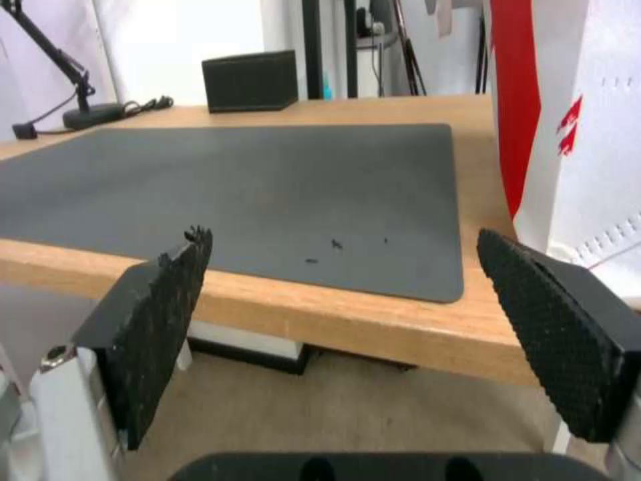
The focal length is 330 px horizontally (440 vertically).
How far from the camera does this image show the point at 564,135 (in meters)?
0.193

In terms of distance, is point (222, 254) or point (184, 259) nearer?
point (184, 259)

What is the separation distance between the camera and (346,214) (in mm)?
339

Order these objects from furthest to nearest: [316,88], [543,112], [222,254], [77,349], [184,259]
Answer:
[316,88], [222,254], [543,112], [184,259], [77,349]

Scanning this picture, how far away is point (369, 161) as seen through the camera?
17.83 inches

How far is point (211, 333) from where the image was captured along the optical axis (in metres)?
1.337

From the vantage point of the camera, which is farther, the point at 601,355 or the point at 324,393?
the point at 324,393

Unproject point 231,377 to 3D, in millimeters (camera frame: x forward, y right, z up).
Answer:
(1261, -351, -397)

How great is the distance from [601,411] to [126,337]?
11.2 cm

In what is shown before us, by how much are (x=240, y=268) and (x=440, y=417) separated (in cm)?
98.9

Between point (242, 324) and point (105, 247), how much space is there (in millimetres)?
178

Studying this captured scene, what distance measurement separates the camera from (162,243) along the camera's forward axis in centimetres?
33.0

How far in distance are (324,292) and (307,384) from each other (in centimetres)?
101.9

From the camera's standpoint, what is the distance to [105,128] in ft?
2.629

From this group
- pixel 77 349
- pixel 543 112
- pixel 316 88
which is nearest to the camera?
pixel 77 349

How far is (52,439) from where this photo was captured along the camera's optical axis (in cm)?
6.0

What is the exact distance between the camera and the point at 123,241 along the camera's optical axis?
1.121 ft

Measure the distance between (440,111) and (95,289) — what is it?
604 millimetres

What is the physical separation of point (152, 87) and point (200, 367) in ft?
2.635

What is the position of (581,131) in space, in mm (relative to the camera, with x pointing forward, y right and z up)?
(188, 151, 48)

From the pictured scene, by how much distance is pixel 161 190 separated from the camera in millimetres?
443

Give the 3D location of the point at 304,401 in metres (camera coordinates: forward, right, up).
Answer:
(1.153, -0.063, -0.426)

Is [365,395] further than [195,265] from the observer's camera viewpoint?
Yes
